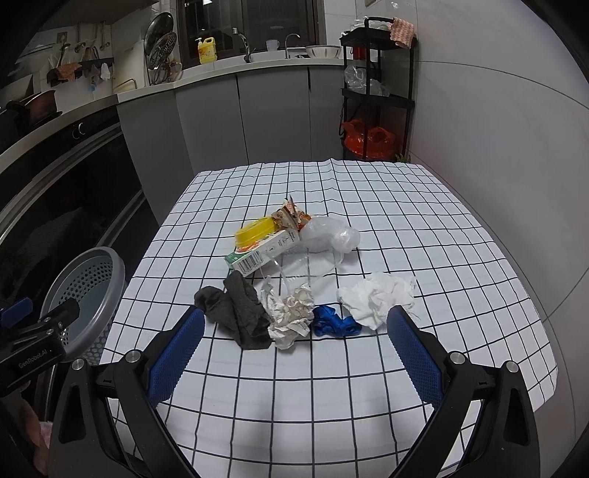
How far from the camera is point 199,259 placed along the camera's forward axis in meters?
0.344

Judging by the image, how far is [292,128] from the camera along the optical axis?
1063 mm

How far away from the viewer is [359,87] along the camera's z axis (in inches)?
27.21

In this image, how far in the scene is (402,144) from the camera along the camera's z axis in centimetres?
80.0

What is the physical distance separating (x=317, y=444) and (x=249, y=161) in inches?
50.23

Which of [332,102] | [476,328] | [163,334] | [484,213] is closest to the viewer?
[163,334]

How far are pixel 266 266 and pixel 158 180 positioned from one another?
84.2 cm

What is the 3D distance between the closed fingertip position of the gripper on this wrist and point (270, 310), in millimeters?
97

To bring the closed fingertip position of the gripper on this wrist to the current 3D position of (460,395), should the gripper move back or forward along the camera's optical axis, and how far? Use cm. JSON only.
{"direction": "back", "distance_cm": 8.5}

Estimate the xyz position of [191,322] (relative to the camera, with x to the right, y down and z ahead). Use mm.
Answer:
(-48, 33, 93)

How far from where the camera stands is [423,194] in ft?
1.496

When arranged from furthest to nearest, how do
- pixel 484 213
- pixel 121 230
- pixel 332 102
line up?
pixel 332 102
pixel 121 230
pixel 484 213

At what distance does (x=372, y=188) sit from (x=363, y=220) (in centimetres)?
12.9

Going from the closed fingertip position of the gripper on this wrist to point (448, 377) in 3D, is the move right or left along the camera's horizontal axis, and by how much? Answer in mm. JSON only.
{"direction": "right", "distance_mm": 52}

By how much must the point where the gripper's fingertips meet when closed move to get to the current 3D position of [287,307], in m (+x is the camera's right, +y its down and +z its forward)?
(-0.009, 0.020, 0.091)

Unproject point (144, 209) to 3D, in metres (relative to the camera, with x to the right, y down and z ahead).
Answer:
(-0.606, -0.166, 0.750)

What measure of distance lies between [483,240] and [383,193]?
0.243 m

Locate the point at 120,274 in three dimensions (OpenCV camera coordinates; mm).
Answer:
(-308, 41, 306)

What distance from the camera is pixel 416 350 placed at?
0.076 m

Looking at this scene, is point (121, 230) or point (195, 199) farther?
point (121, 230)

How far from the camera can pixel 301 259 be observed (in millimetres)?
332

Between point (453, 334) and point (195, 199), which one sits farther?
point (195, 199)

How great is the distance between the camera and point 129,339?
0.235 meters

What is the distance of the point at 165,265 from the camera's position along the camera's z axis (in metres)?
0.338

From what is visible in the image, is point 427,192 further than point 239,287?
Yes

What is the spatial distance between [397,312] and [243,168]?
0.590 m

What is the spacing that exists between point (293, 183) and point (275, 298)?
34.7 cm
